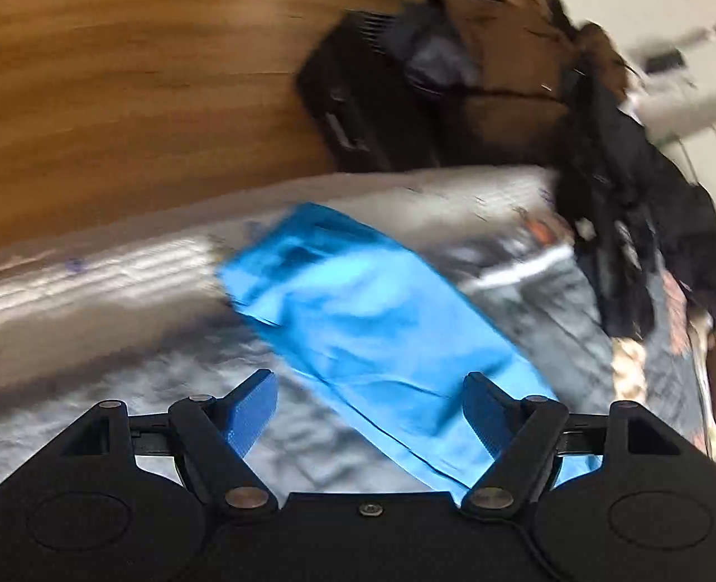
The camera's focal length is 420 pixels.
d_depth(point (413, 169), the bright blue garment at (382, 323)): 48.8 centimetres
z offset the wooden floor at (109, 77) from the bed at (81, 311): 45.2 centimetres
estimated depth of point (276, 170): 85.9 centimetres
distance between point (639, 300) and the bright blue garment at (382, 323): 56.3 centimetres
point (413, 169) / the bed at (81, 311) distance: 66.8 centimetres
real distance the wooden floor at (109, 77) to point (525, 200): 85.3 centimetres
